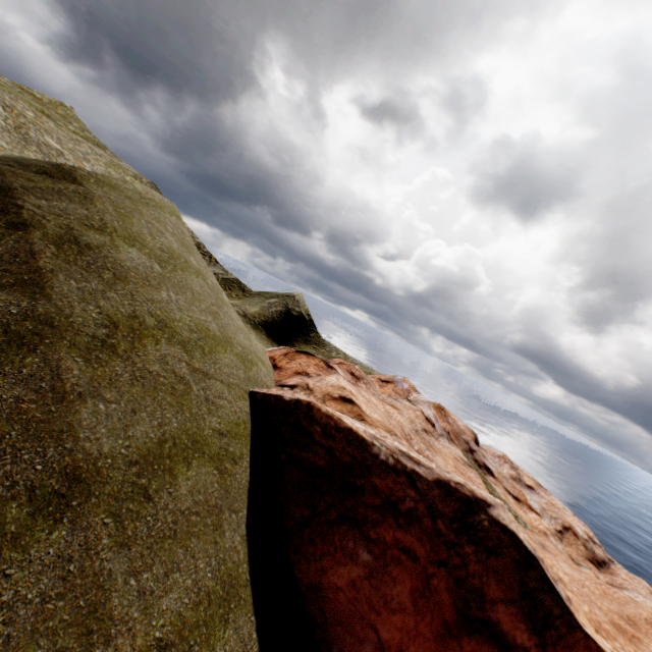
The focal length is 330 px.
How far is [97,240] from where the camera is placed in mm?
10008

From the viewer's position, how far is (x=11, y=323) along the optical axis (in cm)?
729

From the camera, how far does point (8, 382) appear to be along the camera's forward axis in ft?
22.1

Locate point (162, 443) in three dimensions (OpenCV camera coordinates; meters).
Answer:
(-4.27, 3.07, 8.51)

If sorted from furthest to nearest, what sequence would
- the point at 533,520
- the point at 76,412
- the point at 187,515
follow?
1. the point at 533,520
2. the point at 187,515
3. the point at 76,412

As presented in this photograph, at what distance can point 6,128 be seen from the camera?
88.6ft

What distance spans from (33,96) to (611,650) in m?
83.3

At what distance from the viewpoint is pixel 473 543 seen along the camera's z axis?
10820 mm

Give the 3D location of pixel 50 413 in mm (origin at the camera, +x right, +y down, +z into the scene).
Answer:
(-5851, 1849, 6922)

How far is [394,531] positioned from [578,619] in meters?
6.10

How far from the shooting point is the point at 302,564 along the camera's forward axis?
10.5 m

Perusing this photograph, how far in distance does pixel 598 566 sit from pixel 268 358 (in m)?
32.9

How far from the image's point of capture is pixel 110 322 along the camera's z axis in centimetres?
893

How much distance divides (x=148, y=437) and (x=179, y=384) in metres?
1.86

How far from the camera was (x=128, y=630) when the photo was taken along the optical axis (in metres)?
6.36

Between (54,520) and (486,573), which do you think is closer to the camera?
(54,520)

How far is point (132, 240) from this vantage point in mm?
11242

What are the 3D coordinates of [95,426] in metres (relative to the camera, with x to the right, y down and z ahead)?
(-5.26, 2.29, 7.44)

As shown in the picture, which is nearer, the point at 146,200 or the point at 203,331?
the point at 203,331

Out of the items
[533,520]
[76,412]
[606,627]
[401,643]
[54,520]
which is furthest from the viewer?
[533,520]

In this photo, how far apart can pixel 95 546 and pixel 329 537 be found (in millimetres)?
6893

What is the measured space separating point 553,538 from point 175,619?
101 ft

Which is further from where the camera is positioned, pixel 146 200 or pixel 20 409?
pixel 146 200
